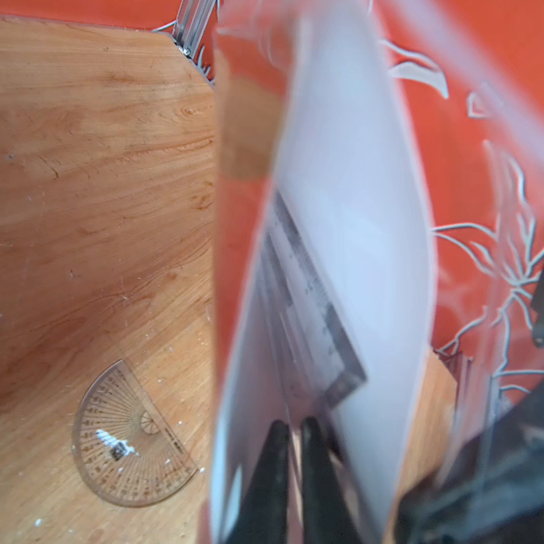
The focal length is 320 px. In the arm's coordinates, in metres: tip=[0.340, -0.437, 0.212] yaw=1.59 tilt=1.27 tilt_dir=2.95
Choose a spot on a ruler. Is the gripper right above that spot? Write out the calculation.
Ruler: pixel (135, 463)
Spot straight below the gripper: (133, 509)
Offset right in the image ≈ -0.007 m
Offset up in the image ≈ 0.024 m
Image right, in the arm's axes = (cos(yaw), sin(yaw)) = (cos(1.59), sin(1.59)) = (-0.019, 1.000)
Image up, in the arm's axes = (-sin(yaw), cos(yaw)) = (-1.000, -0.019)
Move = offset right × image right + offset up × image up = -0.007 × (-0.019, 1.000) + 0.024 × (-1.000, -0.019) = (-0.024, -0.007) m
New position = tip + move = (0.340, -0.437) + (-0.024, -0.007) = (0.316, -0.444) m
Length of the move = √((-0.024)² + (-0.007)²) = 0.025 m
Lined up (within 0.02 m)? 0.025 ≥ 0.02, so no
